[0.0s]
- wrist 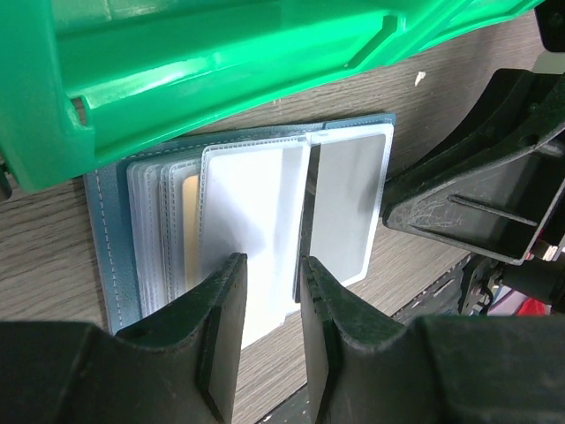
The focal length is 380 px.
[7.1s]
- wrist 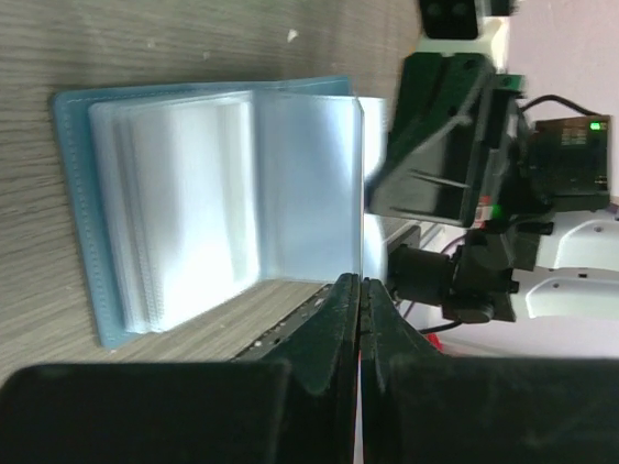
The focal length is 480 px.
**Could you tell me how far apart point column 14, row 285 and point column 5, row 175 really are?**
~38 millimeters

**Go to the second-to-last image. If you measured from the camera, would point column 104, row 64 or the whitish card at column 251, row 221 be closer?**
point column 104, row 64

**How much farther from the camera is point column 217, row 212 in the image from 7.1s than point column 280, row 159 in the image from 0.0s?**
62 millimeters

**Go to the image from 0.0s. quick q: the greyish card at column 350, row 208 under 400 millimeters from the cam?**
yes

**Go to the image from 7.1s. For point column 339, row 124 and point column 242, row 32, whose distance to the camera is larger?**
point column 242, row 32

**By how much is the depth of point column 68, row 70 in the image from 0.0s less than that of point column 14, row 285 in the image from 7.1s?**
106 millimeters

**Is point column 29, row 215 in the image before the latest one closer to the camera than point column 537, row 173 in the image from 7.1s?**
yes

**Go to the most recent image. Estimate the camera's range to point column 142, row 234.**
~195 millimeters

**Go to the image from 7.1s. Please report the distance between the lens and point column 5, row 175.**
~161 millimeters

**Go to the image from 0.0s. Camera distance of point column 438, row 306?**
~386 millimeters

